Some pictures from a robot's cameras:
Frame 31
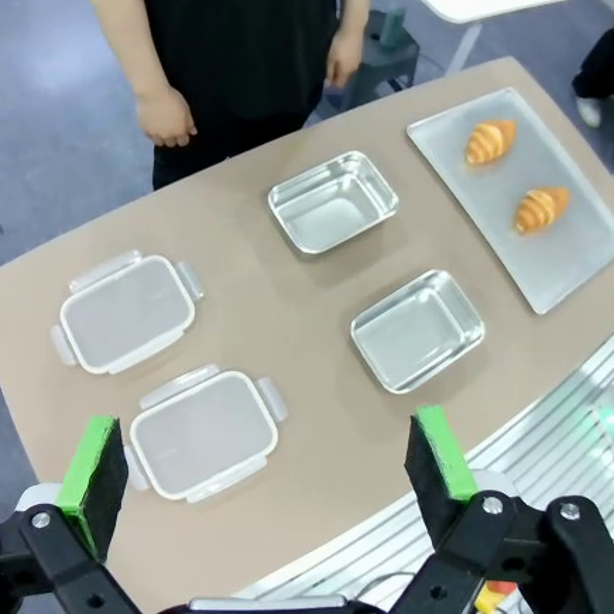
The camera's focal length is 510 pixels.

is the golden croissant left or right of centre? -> right
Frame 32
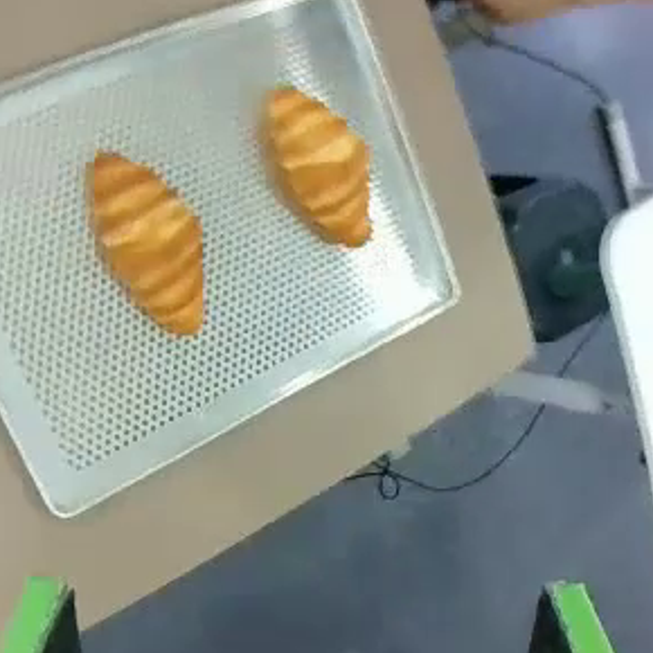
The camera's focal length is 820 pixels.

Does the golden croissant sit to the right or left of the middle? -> left
